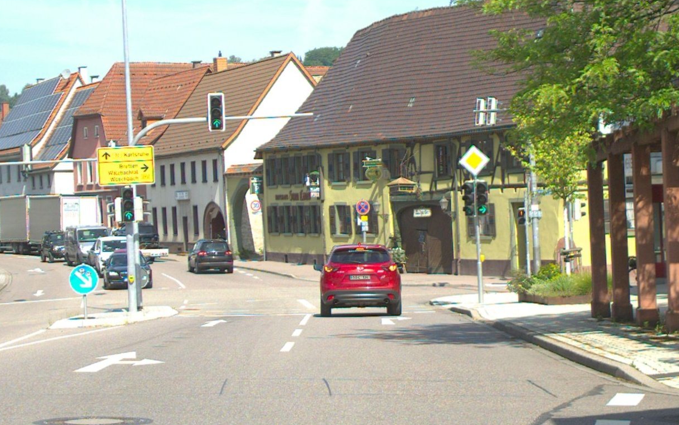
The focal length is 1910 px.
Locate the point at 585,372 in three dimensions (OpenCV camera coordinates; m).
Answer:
(2.53, 1.64, 19.74)

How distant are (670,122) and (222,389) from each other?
1080cm

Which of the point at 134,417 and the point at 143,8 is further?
the point at 143,8

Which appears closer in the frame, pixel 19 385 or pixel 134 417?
pixel 134 417

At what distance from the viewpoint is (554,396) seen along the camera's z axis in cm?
1661

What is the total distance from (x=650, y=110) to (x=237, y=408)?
12401mm

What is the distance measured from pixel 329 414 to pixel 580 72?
38.2 feet

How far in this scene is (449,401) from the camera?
1600 centimetres

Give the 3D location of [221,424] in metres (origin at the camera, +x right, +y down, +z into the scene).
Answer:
(-0.87, 1.55, 14.02)

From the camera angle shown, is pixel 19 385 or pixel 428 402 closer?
pixel 428 402

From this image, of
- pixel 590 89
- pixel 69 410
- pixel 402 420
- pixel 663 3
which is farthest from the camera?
pixel 663 3

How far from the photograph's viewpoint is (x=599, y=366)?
2156cm

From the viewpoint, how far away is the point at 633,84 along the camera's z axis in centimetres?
2565

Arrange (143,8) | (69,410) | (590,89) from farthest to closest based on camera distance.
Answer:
1. (143,8)
2. (590,89)
3. (69,410)

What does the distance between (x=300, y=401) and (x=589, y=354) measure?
308 inches

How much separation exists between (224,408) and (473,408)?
6.52ft

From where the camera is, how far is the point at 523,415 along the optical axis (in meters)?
14.4

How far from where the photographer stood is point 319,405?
50.8 feet

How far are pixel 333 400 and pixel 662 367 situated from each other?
15.5ft

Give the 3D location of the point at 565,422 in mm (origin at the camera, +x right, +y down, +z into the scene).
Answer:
(1649, 1526, 14006)

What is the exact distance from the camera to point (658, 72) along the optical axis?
84.6 feet

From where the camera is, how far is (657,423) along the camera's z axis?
1398 centimetres

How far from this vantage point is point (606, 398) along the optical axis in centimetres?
1684
